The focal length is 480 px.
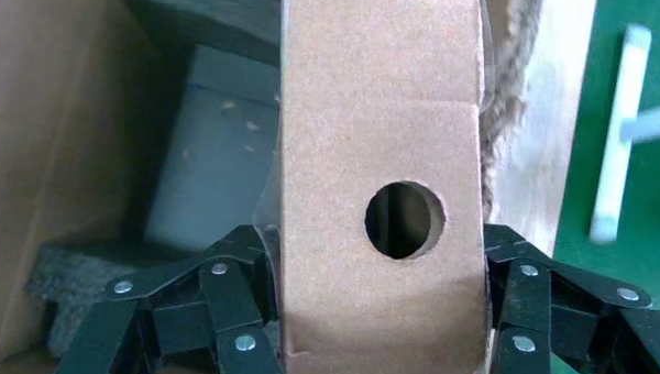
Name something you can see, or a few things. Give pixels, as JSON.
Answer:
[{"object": "cardboard box", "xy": [381, 143]}]

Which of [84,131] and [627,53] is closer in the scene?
[84,131]

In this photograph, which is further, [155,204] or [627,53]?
[627,53]

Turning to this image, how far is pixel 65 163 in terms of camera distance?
388mm

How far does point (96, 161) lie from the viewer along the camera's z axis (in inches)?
16.97

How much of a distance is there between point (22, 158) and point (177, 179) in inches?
6.61

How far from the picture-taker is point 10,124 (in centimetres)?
31.3

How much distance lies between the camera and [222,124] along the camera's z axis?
495 millimetres

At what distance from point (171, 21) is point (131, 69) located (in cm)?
6.3

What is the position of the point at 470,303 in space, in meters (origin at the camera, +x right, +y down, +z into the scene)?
(0.035, 0.029, 0.118)

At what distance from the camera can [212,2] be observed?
407 millimetres

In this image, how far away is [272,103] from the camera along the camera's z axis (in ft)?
1.62

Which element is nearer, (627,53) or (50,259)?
(50,259)

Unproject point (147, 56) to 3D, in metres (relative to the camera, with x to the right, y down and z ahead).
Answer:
(-0.182, -0.130, 0.487)

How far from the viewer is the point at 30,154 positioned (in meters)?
0.34

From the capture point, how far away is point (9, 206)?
33.5 cm

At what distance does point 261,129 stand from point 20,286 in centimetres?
24.9

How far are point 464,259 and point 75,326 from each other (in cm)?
36.7
